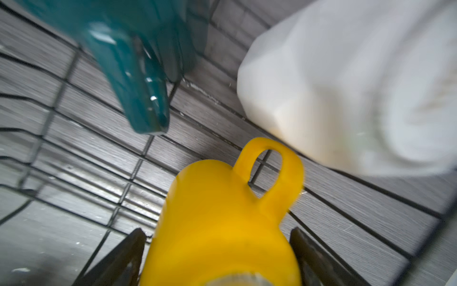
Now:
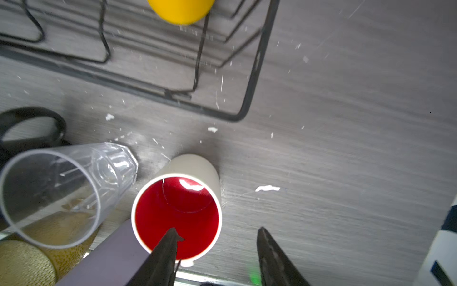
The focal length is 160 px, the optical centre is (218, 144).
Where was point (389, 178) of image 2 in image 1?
out of view
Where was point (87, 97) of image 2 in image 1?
[74, 259]
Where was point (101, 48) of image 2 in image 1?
[105, 217]
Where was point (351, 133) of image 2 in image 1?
out of view
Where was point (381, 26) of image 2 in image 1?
[364, 243]
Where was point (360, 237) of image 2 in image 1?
out of view
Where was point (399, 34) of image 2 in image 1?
[374, 251]
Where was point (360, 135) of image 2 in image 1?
out of view
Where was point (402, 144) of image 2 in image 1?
out of view
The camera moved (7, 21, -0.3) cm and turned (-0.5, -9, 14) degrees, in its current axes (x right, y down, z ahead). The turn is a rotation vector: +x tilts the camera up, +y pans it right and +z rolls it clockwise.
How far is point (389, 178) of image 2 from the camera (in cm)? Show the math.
In image 1: out of view, so can't triangulate
Estimated depth ≈ 23.1 cm
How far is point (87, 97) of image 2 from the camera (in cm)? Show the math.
In image 1: (74, 259)
Lens distortion: small, but non-square pixels can throw off triangulation
Estimated depth ≈ 20.7 cm
